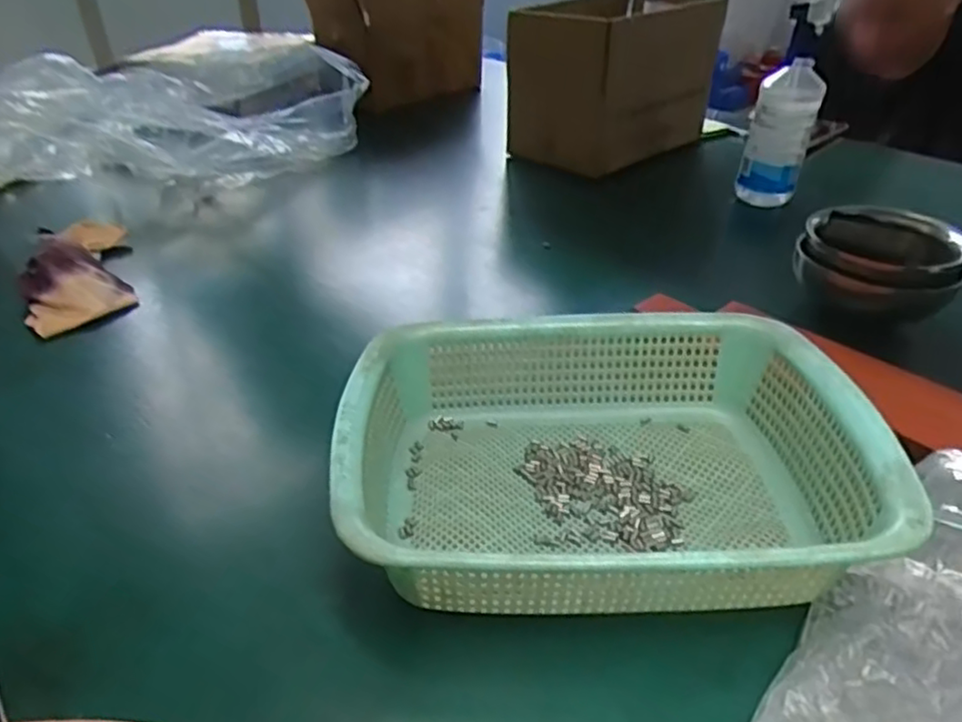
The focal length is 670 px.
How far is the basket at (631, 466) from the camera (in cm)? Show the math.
Endpoints: (327, 482), (913, 466)
Actual size: about 36.2 cm
Size in the image = sqrt((913 - 327)^2 + (482 - 466)^2) = 586 px
Distance from the camera = focal length * actual size / size in the image = 670 * 36.2 / 586 = 41.4 cm
